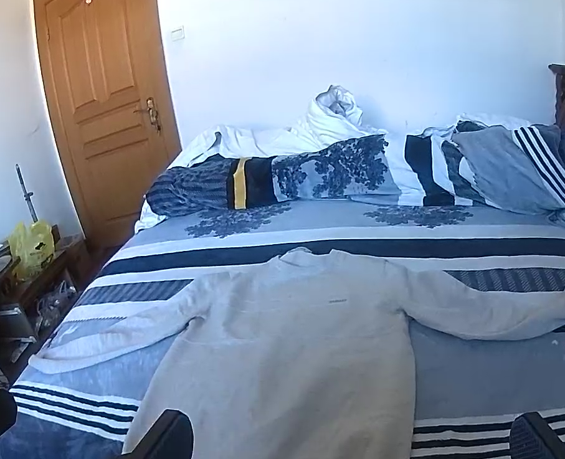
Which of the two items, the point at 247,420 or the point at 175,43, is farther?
the point at 175,43

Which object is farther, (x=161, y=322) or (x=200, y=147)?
(x=200, y=147)

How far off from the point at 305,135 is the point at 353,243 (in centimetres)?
77.1

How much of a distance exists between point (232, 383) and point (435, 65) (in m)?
2.054

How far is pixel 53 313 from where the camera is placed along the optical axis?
1.795 metres

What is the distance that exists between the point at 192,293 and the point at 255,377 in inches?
13.54

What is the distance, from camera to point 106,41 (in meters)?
2.183

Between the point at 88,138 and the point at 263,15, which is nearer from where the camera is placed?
the point at 263,15

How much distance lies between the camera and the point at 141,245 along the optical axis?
1.329m

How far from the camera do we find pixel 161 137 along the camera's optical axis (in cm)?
242.9

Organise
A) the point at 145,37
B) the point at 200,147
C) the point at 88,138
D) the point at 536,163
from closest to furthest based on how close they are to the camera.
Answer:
the point at 536,163, the point at 200,147, the point at 145,37, the point at 88,138

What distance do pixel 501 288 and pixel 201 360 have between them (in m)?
0.623

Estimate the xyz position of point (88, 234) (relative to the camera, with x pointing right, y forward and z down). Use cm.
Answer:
(-156.7, 284.6, -2.7)

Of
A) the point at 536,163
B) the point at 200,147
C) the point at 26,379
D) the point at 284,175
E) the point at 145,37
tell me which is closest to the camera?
the point at 26,379

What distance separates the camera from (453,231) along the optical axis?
3.211 ft

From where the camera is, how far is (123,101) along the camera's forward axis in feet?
7.729

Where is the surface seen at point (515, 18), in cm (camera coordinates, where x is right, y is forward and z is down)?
(125.7, 173.4, -133.4)

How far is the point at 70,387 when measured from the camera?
26.49 inches

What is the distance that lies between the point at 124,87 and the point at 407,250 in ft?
7.267

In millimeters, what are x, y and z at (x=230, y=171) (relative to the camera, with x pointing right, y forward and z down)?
(-192, 1408, -215)

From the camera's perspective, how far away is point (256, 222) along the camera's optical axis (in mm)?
1265

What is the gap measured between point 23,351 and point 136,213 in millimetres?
1349

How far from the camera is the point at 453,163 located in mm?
1124
